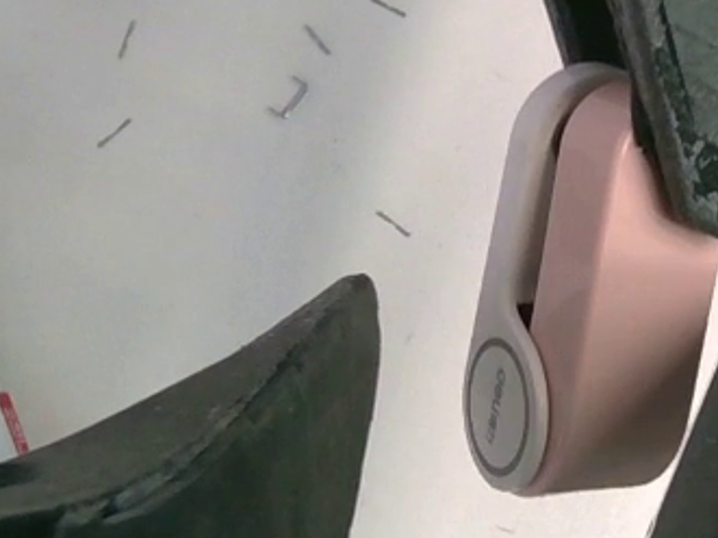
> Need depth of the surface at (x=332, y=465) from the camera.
The surface at (x=332, y=465) appears at a camera distance of 12 cm.
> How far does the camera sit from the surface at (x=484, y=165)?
From the lens, the surface at (x=484, y=165) is about 29 cm away.
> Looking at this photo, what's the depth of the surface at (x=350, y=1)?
The surface at (x=350, y=1) appears at a camera distance of 31 cm.
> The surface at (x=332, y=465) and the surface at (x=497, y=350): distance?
A straight line from the surface at (x=332, y=465) to the surface at (x=497, y=350) would be 3 cm long.
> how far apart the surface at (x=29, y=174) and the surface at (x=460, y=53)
Going straight from the surface at (x=29, y=174) to the surface at (x=460, y=53) covers 14 cm.
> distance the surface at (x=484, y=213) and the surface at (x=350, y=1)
A straight line from the surface at (x=484, y=213) to the surface at (x=350, y=1) would be 8 cm long.
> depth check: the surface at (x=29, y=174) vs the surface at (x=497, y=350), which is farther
Between the surface at (x=29, y=174) and the surface at (x=497, y=350), the more distant from the lens is the surface at (x=29, y=174).
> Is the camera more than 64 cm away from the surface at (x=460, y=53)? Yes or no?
no
